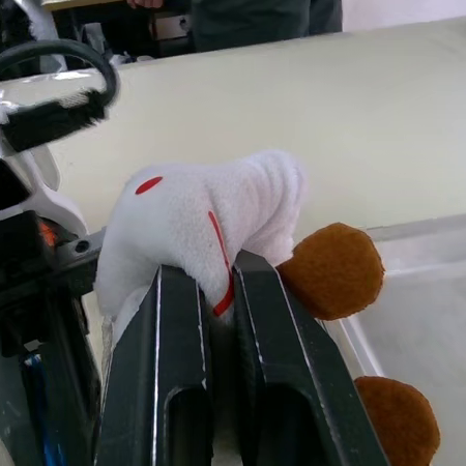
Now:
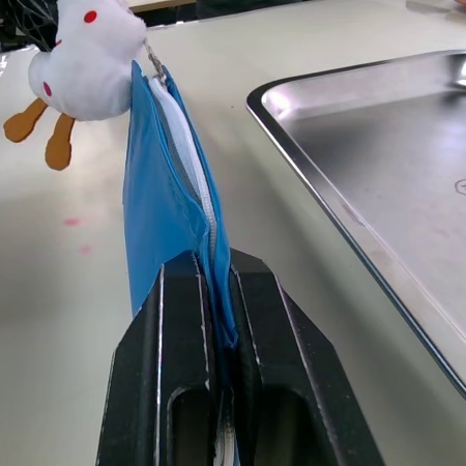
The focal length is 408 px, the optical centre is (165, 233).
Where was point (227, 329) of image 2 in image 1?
on the gripper
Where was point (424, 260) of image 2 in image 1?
out of view
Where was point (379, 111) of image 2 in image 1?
[455, 279]
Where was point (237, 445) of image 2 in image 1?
on the gripper
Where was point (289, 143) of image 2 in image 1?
hidden
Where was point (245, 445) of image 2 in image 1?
on the gripper
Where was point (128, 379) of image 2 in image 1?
on the gripper
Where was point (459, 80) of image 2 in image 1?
out of view
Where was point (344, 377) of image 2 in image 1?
on the gripper
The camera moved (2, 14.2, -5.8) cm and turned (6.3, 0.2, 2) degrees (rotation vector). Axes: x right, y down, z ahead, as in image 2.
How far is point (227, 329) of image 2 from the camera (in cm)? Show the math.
Match in image 1: it moves with the camera, so can't triangulate
Estimated depth ≈ 7.0 cm
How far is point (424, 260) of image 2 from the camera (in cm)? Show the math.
Match in image 1: out of view, so can't triangulate
Estimated depth ≈ 17.9 cm
